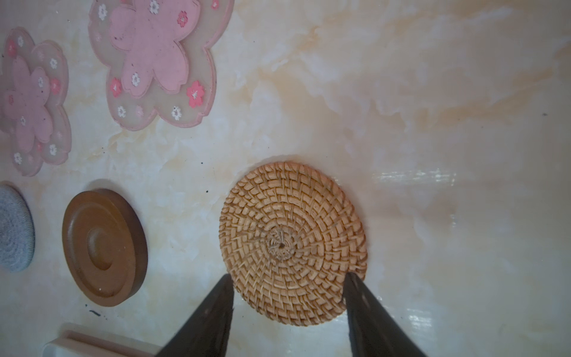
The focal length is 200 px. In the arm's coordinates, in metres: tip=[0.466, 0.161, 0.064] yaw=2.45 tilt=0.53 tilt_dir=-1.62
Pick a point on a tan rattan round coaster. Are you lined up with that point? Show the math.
Tan rattan round coaster: pixel (292, 234)
Going straight down, the gripper lands at: (306, 247)
Error right in the picture ≈ -0.010 m
Error up in the picture ≈ 0.007 m
Picture right, in the arm's axes = (cos(yaw), sin(yaw)) = (cos(2.45), sin(2.45)) = (-0.770, 0.638)
Picture up, in the arm's axes = (-sin(yaw), cos(yaw)) = (-0.638, -0.770)
Move = error right × picture right + error up × picture up = -0.010 × (-0.770, 0.638) + 0.007 × (-0.638, -0.770) = (0.003, -0.012) m
Target = tip + move = (0.466, 0.161) + (0.003, -0.012) = (0.469, 0.149) m
Distance to move = √(0.003² + (-0.012)²) = 0.012 m
Lined up (within 0.02 m)? 0.012 < 0.02, so yes
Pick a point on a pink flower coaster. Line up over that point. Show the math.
Pink flower coaster: pixel (153, 39)
Going straight down, the gripper lands at: (306, 247)
Error right in the picture ≈ -0.132 m
Error up in the picture ≈ 0.150 m
Picture right, in the arm's axes = (cos(yaw), sin(yaw)) = (cos(2.45), sin(2.45)) = (-0.770, 0.638)
Picture up, in the arm's axes = (-sin(yaw), cos(yaw)) = (-0.638, -0.770)
Move = error right × picture right + error up × picture up = -0.132 × (-0.770, 0.638) + 0.150 × (-0.638, -0.770) = (0.006, -0.200) m
Target = tip + move = (0.466, 0.161) + (0.006, -0.200) = (0.472, -0.039) m
Distance to move = √(0.006² + (-0.200)²) = 0.200 m
Lined up before the move (within 0.02 m)? 0.200 ≥ 0.02, so no
